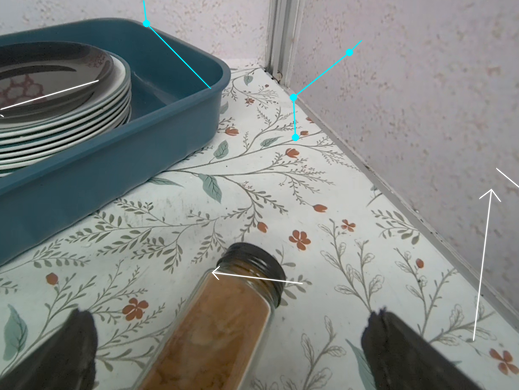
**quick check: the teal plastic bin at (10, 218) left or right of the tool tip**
left

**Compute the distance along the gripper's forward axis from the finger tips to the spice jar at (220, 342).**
2.2 cm

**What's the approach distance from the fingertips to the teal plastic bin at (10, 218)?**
8.0 cm

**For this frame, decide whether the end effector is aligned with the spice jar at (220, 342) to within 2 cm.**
nope

